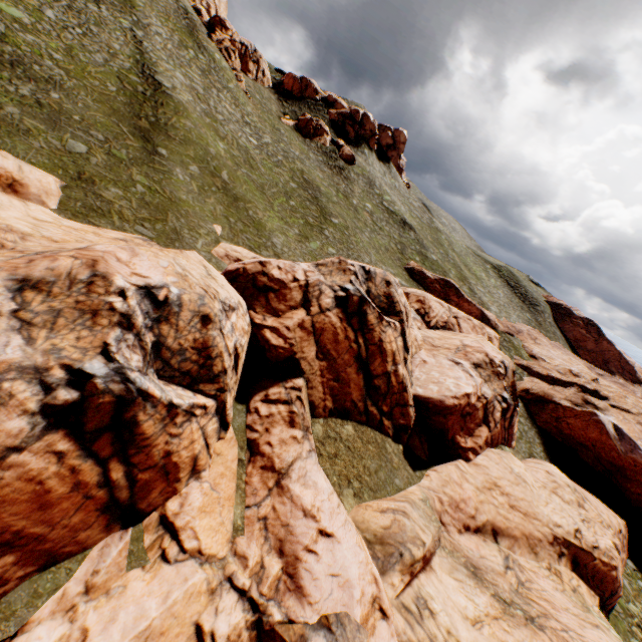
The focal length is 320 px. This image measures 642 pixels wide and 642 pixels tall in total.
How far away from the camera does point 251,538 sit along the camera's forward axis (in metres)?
14.1

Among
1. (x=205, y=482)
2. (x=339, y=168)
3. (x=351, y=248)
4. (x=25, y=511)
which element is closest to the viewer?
(x=25, y=511)

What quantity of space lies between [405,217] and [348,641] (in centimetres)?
5822

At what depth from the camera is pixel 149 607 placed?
34.5ft

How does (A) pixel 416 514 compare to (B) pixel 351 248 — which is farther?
(B) pixel 351 248

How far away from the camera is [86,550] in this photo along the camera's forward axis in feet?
36.4

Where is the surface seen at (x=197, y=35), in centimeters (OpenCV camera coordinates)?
(-1727, -3979, 4475)

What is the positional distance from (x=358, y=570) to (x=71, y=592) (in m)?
10.4

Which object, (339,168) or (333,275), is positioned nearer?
(333,275)

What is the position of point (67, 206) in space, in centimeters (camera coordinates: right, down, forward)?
(-1530, -694, 1939)

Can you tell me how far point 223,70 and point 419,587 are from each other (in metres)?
60.2

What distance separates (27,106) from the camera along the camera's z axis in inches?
856

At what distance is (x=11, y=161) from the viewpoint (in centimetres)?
1689

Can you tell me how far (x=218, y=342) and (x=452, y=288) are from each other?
4089 centimetres

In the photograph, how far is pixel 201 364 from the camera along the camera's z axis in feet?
45.9

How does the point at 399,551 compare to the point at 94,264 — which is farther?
the point at 399,551

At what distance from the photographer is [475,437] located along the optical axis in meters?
25.8

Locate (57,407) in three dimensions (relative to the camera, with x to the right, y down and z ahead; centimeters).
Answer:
(-759, 250, 925)

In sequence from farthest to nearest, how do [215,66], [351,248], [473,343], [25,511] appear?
1. [215,66]
2. [351,248]
3. [473,343]
4. [25,511]

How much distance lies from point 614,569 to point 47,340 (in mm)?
35086

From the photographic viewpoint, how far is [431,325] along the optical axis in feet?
120

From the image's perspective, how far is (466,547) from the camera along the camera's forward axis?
19.6 metres

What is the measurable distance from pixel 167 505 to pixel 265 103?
2334 inches
